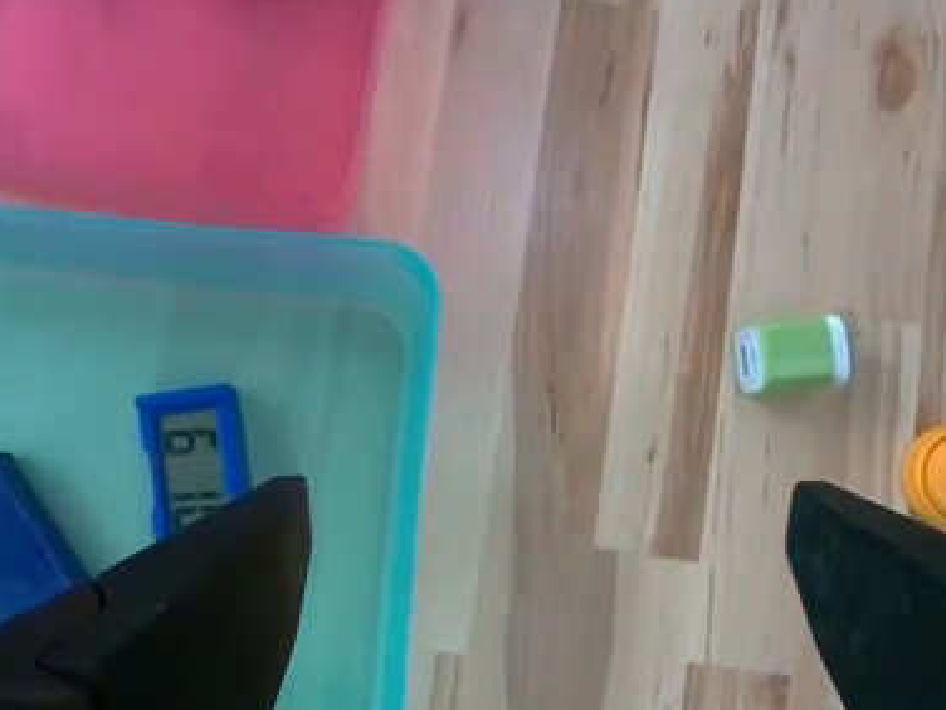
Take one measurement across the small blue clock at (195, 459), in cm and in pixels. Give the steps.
Real span ≈ 3.4 cm
Endpoints: (149, 466), (244, 453)
Span in the image = √((244 − 149)² + (466 − 453)²) = 96 px
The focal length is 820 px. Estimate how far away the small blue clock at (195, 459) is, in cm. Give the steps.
Depth = focal length × real span ÷ span in the image = 820 × 3.4 ÷ 96 = 29.0 cm
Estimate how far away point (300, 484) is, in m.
0.105
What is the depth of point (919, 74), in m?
0.362
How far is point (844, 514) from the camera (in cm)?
9.4
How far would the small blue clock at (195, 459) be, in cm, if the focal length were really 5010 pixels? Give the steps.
Depth = focal length × real span ÷ span in the image = 5010 × 3.4 ÷ 96 = 177.4 cm
